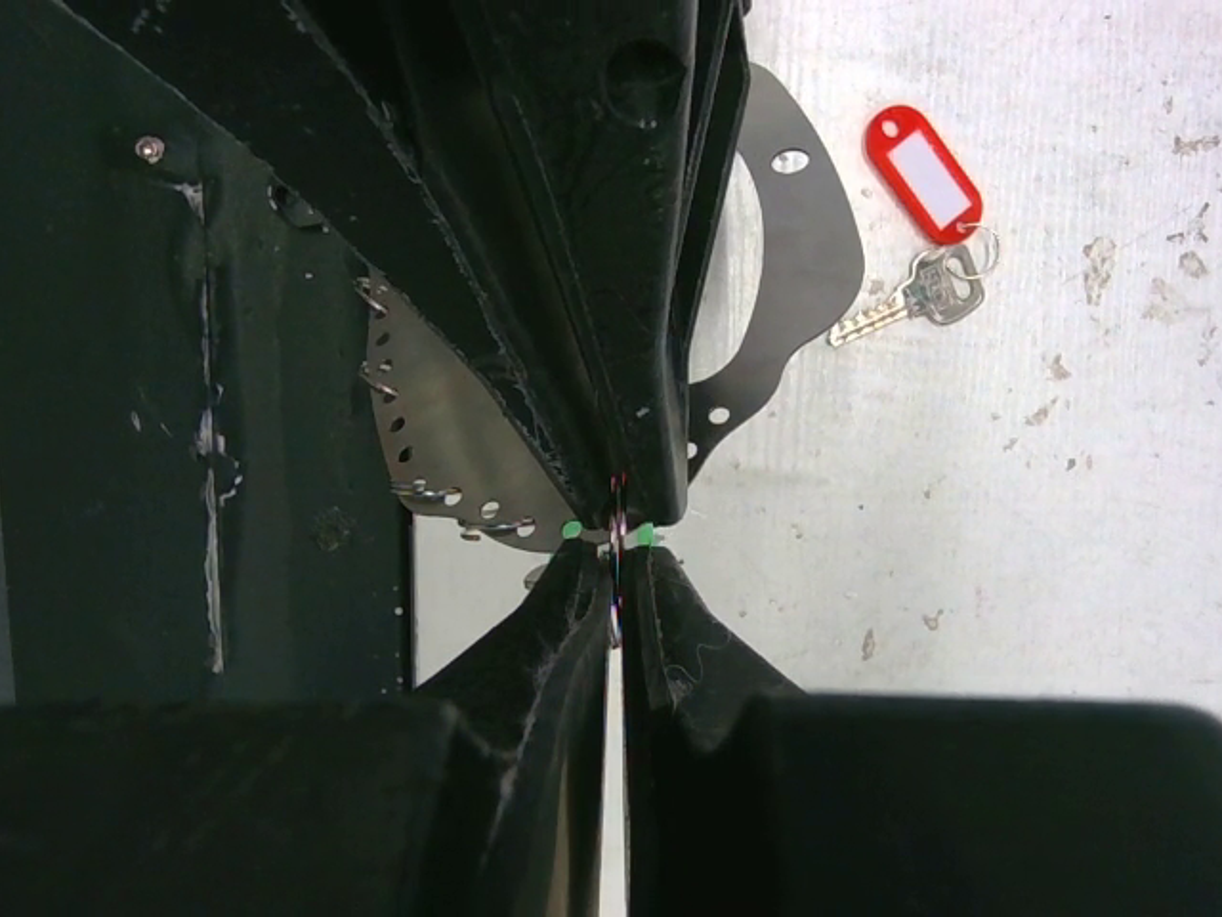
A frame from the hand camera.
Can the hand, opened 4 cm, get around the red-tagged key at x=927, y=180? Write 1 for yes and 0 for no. 1
